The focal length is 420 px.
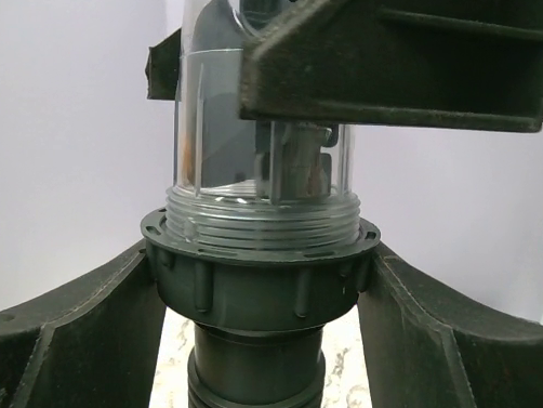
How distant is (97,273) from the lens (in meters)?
0.105

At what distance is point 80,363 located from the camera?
8.2 centimetres

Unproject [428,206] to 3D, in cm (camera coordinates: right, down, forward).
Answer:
(30.1, 0.4, 80.3)

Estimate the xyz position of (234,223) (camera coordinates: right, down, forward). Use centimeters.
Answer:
(-0.8, 0.4, 9.7)

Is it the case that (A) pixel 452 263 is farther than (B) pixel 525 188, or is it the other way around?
(A) pixel 452 263

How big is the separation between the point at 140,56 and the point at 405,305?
90.0 cm

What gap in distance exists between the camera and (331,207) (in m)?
0.104

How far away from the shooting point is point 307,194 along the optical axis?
0.101m

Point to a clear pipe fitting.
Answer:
[256, 173]

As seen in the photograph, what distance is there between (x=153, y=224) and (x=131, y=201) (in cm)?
85.8

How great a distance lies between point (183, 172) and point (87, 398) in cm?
5.3

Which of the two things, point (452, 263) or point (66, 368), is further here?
point (452, 263)

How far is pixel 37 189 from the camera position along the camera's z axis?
0.730 meters

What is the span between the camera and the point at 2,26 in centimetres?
62.9

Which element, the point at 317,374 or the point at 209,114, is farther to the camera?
the point at 317,374

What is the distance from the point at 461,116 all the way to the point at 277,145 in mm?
45

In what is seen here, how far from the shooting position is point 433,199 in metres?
0.794

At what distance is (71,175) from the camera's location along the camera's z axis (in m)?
0.787
